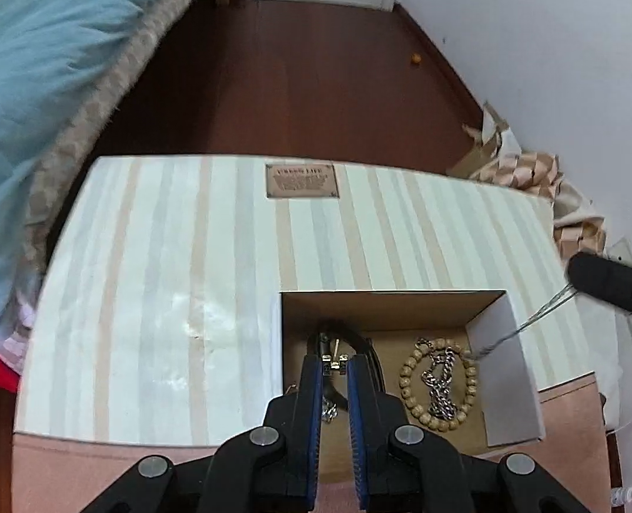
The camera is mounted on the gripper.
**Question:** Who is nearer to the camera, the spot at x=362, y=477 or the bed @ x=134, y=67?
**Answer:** the spot at x=362, y=477

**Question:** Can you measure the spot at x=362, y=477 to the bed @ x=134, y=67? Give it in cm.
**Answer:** 71.3 cm

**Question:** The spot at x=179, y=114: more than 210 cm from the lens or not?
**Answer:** no

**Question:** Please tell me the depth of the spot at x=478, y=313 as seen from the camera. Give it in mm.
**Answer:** 280 mm

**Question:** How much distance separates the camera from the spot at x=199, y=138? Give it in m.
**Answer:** 1.032 m

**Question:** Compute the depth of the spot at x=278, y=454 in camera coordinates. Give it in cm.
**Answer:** 7.3 cm

